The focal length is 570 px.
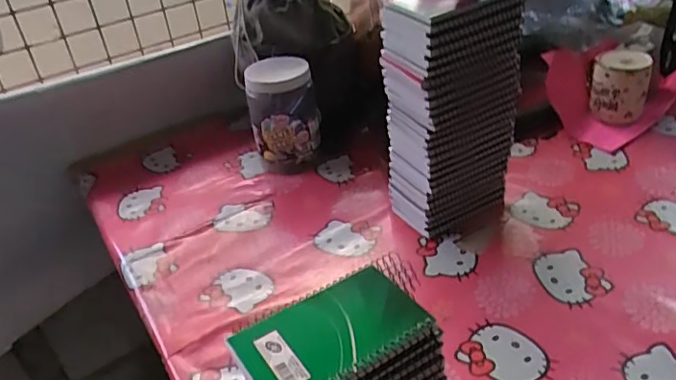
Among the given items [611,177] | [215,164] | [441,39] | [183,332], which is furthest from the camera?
[215,164]

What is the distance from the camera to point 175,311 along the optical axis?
0.677 meters

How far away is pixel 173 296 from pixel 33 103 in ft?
1.428

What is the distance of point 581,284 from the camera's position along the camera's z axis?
25.19 inches

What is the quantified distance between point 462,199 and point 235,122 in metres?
0.499

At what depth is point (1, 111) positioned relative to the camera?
88.2cm

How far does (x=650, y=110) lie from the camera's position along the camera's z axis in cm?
89.7

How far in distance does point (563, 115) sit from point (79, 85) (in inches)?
30.19

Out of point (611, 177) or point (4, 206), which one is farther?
point (4, 206)

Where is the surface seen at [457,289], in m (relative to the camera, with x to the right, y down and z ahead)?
(0.137, 0.114, 0.660)

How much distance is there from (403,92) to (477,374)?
31.2cm

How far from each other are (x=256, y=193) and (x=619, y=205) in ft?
1.629

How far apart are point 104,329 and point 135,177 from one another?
32.3 cm

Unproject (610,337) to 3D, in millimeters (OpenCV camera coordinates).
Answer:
(274, 148, 578)

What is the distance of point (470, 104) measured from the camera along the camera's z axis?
656mm

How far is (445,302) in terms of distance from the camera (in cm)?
64.3

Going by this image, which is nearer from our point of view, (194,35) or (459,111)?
(459,111)

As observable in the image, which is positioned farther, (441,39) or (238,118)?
(238,118)

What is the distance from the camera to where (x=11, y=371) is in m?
1.056

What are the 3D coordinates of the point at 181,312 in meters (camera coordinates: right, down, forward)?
(-0.182, 0.143, 0.671)

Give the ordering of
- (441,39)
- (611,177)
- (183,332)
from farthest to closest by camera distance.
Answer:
1. (611,177)
2. (183,332)
3. (441,39)

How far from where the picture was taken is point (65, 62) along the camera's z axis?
2.939 feet

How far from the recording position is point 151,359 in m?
1.164
